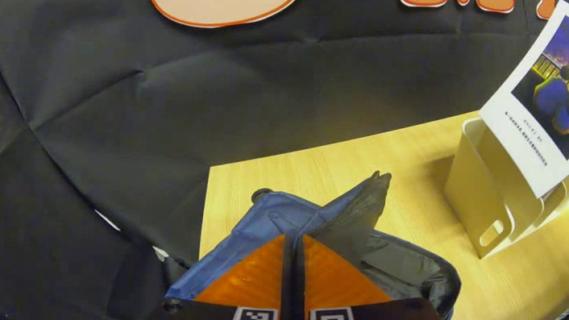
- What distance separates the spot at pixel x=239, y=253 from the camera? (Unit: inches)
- Roughly 14.7 in
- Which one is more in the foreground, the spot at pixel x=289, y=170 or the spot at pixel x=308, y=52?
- The spot at pixel x=308, y=52
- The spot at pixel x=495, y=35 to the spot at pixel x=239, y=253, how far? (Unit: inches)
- Roughly 30.9 in
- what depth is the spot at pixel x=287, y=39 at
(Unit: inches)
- Roughly 16.9 in
